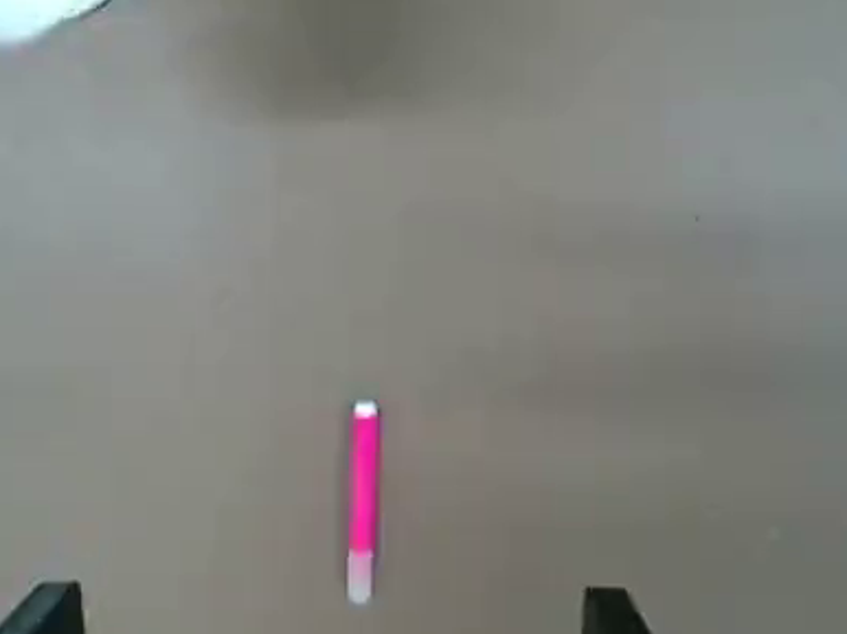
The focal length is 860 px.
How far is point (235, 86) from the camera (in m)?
0.519
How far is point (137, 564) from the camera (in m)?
0.561
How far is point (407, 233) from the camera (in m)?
0.532
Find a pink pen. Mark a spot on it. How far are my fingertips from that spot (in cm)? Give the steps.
Where the fingertips would meet: pixel (338, 600), depth ~ 15.6 cm
Pink pen: pixel (365, 496), depth ~ 54.9 cm
Forward = object depth - fingertip depth = 54.9 - 15.6 = 39.3 cm
Right of the fingertips ~ -0.4 cm
Down from the fingertips ~ 6.1 cm
Straight-line distance = sqrt(forward**2 + right**2 + down**2) = sqrt(39.3**2 + (-0.4)**2 + 6.1**2) = 39.8 cm
